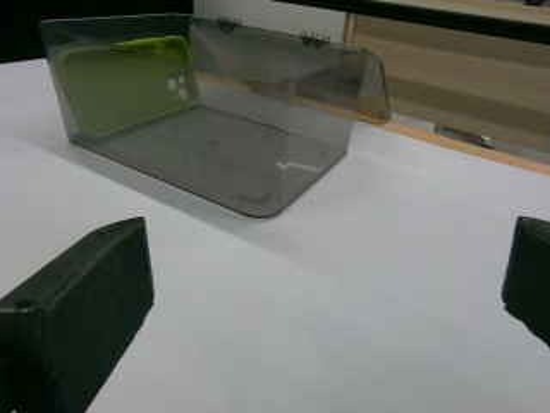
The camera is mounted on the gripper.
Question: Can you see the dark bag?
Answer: No.

Question: At what distance from the camera does the case located at (124, 85) appear? Answer in inches.
Answer: Roughly 10.8 inches.

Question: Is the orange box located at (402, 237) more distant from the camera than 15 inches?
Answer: There isn't an orange box in this view.

